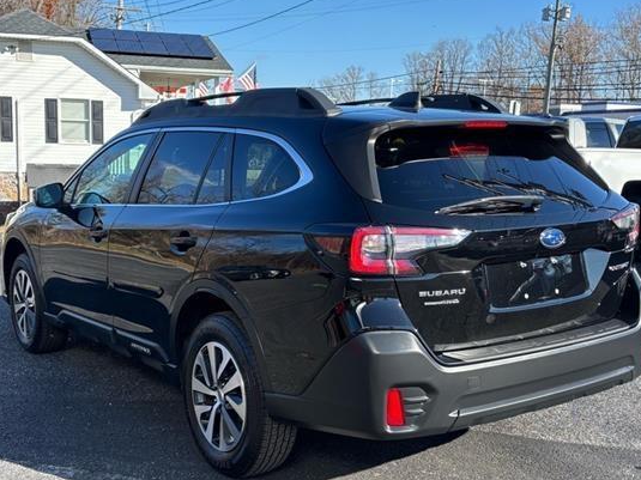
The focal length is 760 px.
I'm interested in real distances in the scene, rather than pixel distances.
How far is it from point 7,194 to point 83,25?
2597 cm

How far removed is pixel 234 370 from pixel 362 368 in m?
0.92

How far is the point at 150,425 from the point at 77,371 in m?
1.39

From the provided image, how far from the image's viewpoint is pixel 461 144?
11.9 feet

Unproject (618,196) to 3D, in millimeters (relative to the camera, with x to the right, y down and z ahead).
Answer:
(1614, -233, 4107)

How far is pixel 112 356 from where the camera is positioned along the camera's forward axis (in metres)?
6.20

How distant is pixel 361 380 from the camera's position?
10.1 feet

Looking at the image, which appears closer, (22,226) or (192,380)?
(192,380)

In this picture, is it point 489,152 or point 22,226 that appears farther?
point 22,226

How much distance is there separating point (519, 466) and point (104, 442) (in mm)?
2343

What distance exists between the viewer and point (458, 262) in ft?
10.6

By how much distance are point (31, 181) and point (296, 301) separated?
25470 mm

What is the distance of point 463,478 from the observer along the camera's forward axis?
3.84 meters

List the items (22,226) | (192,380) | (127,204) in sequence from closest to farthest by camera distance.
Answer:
(192,380) → (127,204) → (22,226)

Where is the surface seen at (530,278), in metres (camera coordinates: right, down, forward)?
(0.96, 0.18, 3.46)

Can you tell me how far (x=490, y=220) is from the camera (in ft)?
11.0

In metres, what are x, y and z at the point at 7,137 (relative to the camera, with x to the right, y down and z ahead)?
(-11.10, -3.66, 27.07)

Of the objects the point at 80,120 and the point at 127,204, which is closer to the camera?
the point at 127,204

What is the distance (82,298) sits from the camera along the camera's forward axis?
5294 millimetres

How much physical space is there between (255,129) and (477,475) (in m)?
2.12

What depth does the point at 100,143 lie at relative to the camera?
28.4 meters

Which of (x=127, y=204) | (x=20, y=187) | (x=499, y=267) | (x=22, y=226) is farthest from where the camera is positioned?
(x=20, y=187)

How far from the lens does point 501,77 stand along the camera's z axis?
62.3m
